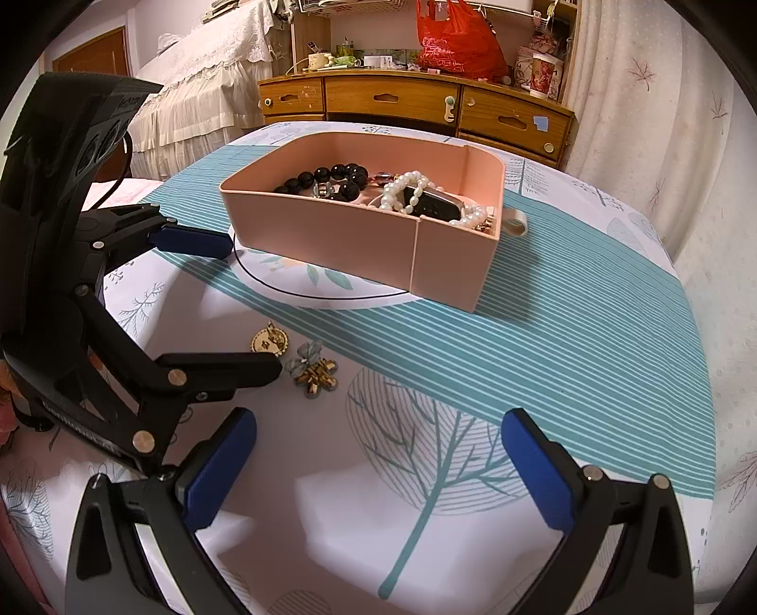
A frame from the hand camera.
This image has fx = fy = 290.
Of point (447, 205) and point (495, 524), point (495, 524) is lower.
